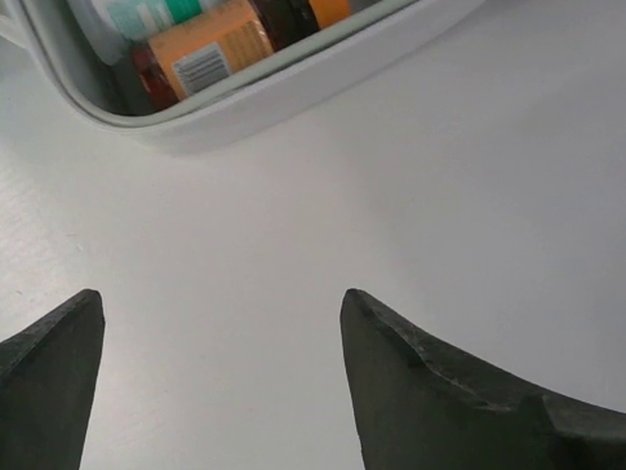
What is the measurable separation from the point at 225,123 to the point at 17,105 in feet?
0.438

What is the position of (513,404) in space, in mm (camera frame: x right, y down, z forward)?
(27, 23, 80)

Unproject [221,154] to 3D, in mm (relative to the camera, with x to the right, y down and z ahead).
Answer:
(-50, -43, 293)

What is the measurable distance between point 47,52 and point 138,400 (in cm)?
18.5

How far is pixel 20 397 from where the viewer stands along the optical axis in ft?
0.268

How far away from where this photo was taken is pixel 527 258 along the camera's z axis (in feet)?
0.996

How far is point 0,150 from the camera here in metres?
0.285

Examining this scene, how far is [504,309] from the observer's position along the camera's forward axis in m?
0.303

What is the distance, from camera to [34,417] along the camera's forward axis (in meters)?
0.088

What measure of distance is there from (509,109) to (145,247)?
7.98 inches

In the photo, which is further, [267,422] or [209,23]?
[267,422]

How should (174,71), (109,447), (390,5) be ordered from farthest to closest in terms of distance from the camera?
(109,447), (174,71), (390,5)

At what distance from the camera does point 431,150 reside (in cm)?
30.0

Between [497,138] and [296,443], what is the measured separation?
191mm

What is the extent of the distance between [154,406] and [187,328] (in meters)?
0.047

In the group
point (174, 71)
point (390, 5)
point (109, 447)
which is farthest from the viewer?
point (109, 447)

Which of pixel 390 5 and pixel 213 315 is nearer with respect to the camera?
pixel 390 5

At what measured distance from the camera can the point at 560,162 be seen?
30.4 centimetres

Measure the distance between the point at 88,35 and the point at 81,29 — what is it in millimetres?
20

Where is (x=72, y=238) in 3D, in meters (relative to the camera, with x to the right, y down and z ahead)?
(-0.132, 0.002, 0.289)

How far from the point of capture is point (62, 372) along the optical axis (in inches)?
4.11

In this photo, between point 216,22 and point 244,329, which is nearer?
point 216,22

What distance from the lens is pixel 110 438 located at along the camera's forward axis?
292 mm
